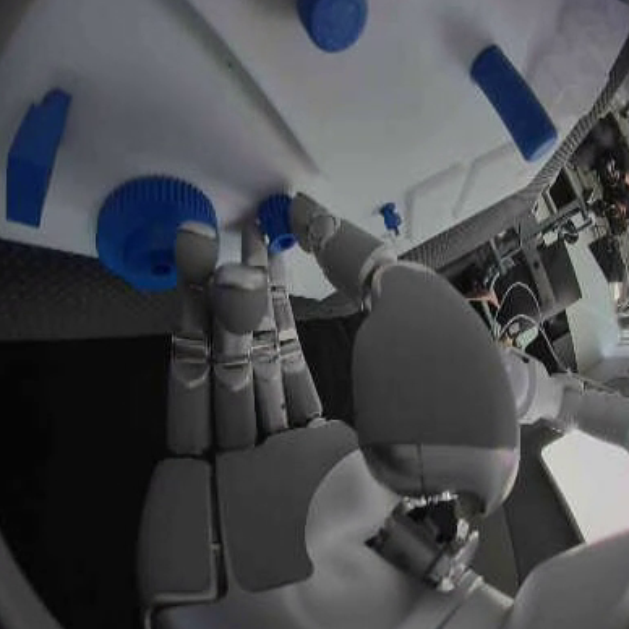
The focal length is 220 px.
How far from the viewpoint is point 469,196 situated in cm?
18.6

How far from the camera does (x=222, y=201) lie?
10.0cm

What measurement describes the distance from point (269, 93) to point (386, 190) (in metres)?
0.113

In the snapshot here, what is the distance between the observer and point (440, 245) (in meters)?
0.366

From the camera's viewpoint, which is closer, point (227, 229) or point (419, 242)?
point (227, 229)

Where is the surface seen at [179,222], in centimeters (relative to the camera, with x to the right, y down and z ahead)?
(-5.6, -2.9, 7.7)

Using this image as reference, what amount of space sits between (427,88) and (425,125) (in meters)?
0.025

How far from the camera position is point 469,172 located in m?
0.139

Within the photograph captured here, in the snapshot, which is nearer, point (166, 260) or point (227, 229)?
point (166, 260)

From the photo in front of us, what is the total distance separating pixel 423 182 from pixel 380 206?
0.038 m

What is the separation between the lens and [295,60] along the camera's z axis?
44 mm

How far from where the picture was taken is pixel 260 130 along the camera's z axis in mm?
73

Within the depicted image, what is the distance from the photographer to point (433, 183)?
142mm

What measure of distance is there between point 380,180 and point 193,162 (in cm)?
10.9

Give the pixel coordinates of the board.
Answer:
(188, 55)

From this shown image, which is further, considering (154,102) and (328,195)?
(328,195)

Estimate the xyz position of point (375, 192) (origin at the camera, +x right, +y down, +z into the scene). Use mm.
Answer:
(42, -68, 138)

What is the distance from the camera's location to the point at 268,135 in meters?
0.076

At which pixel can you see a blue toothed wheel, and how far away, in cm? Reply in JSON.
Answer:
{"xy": [141, 227], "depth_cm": 7.1}
